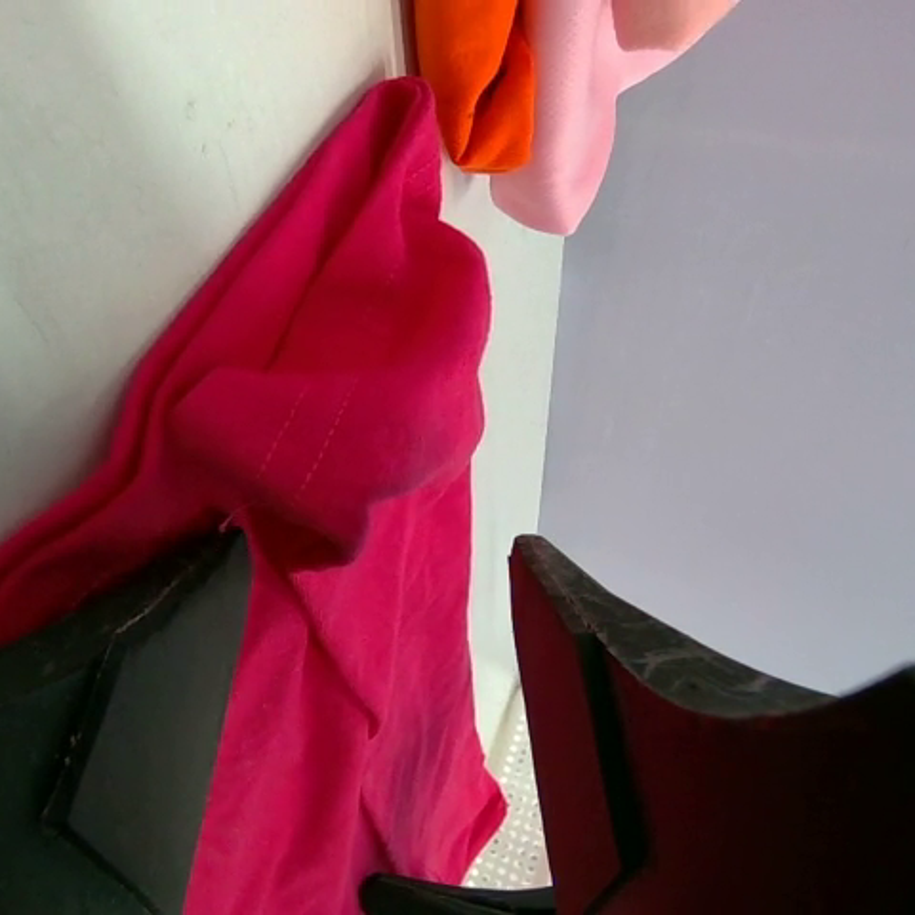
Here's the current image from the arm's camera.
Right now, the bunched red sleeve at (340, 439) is 34 mm from the gripper tips.
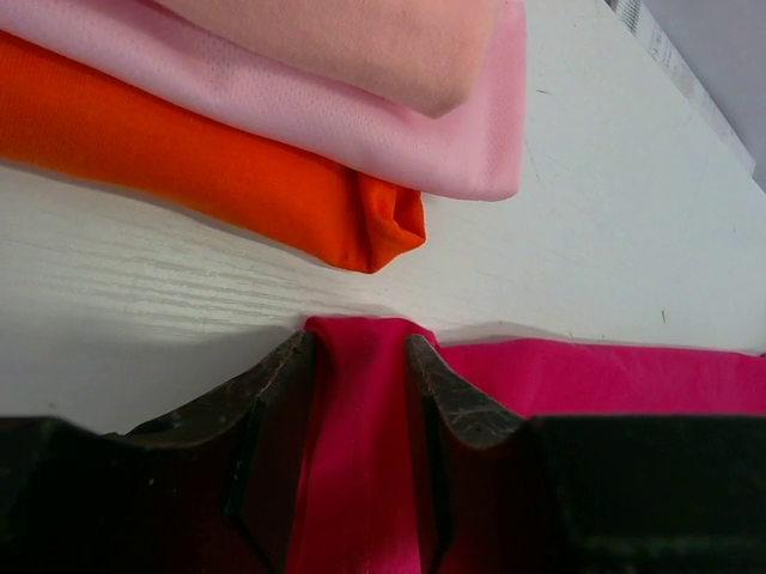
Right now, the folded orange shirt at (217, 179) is 65 mm from the gripper tips.
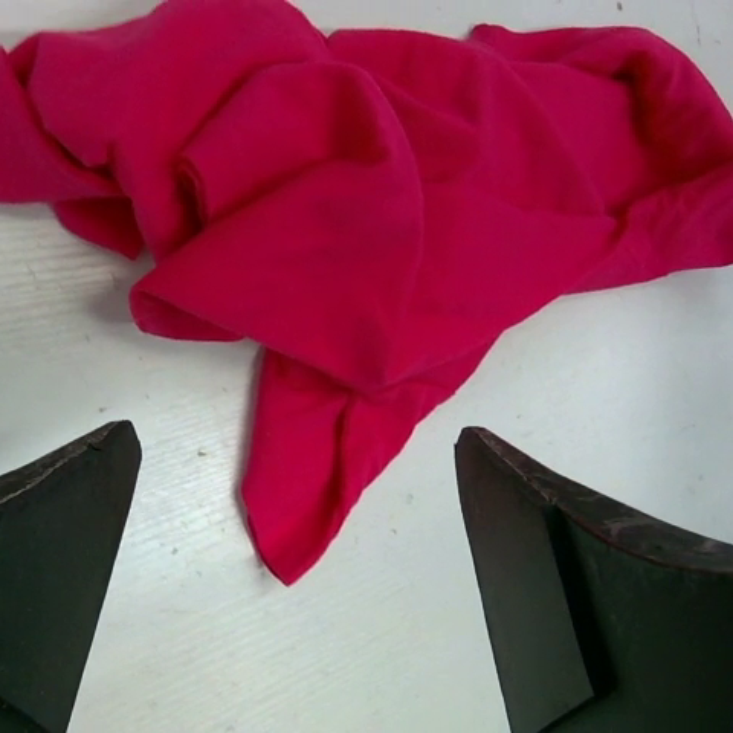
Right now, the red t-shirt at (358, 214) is 112 mm from the gripper tips.
